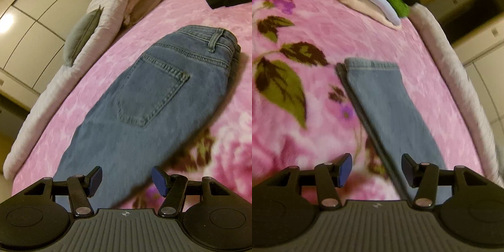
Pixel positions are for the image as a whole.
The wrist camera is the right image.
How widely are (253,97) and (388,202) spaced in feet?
0.463

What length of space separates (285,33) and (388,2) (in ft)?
1.146

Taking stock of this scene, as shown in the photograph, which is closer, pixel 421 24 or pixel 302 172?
pixel 302 172

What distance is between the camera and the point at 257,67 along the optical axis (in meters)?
0.121

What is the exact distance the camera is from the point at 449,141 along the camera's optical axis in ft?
1.585

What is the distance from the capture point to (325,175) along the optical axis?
0.283 feet

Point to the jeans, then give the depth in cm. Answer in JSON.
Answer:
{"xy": [391, 114], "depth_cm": 25.2}

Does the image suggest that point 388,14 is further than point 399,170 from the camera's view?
Yes

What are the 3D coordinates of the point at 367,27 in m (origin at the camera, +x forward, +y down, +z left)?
(0.349, -0.246, 0.028)

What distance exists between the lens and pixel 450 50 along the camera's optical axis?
74.4 centimetres

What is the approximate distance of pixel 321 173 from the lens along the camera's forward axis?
0.288 feet

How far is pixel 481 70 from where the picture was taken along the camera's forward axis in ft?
5.371

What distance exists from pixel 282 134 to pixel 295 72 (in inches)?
2.84

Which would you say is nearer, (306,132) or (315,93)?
(306,132)

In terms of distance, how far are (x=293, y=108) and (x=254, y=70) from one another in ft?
0.199

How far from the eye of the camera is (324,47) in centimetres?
20.4

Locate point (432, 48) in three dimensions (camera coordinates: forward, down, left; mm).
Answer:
(753, -414, -295)

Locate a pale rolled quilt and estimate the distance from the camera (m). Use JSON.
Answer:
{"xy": [462, 75], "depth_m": 0.728}

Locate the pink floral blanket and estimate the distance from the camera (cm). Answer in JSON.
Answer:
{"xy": [311, 30], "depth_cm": 19.4}

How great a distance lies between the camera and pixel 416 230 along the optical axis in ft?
0.156
